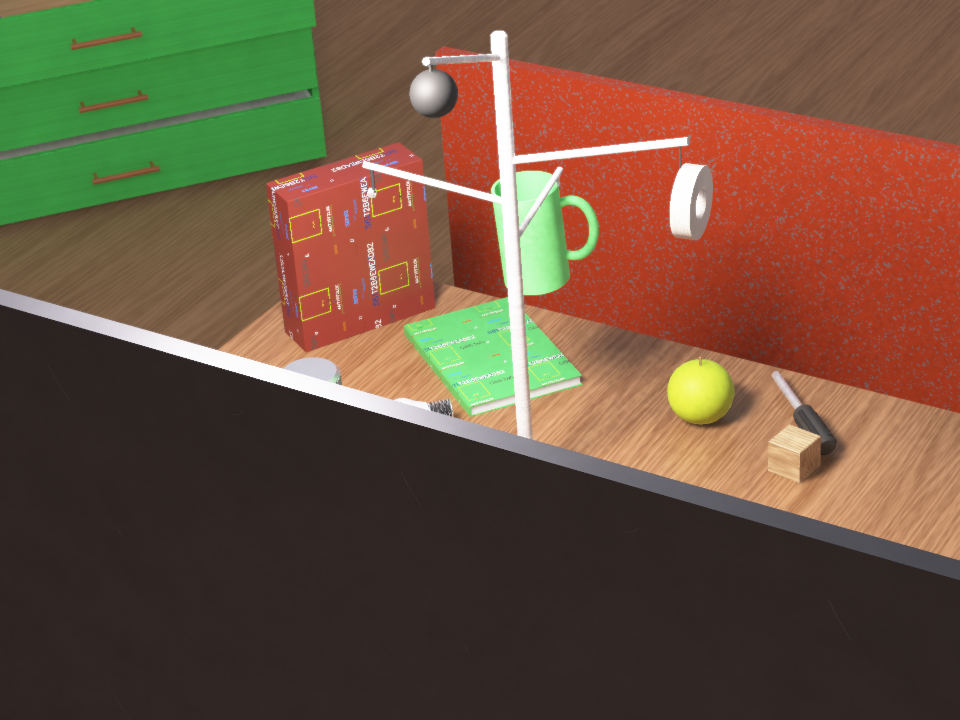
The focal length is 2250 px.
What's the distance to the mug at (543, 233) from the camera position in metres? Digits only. 2.32
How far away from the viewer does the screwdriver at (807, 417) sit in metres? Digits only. 2.41
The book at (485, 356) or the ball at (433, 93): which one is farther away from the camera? book
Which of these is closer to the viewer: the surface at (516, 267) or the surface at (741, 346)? surface at (516, 267)
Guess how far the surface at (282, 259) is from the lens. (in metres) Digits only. 2.60
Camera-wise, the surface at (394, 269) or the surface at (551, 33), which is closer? surface at (394, 269)
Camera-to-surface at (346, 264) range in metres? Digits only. 2.61
